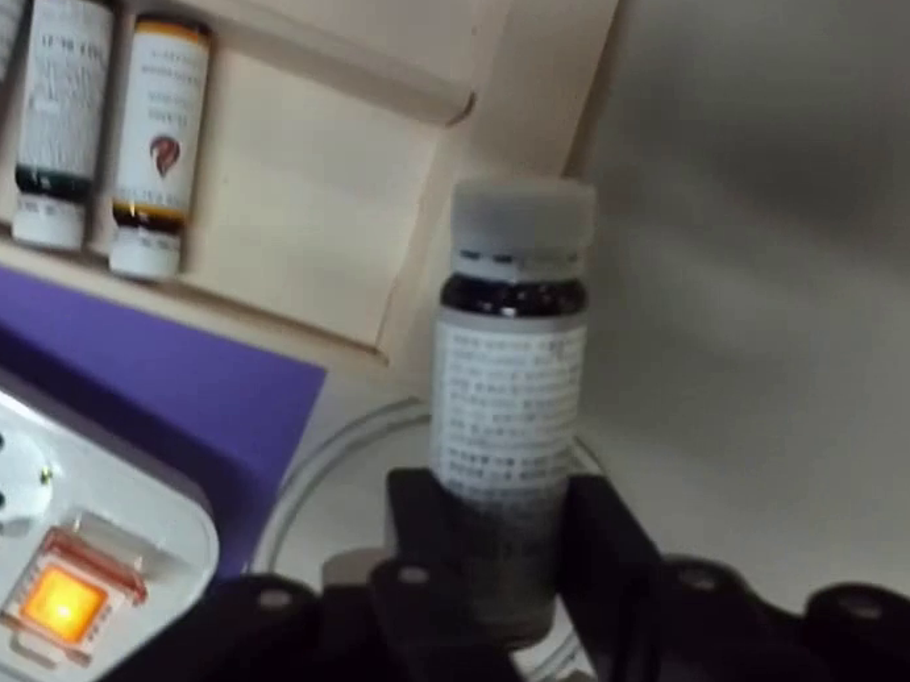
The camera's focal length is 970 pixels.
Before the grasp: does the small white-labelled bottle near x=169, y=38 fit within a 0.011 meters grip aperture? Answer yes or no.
no

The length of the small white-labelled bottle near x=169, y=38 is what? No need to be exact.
0.08 meters

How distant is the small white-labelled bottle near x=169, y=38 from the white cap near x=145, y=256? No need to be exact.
0.07 meters

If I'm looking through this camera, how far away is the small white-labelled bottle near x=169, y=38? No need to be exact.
0.29 meters

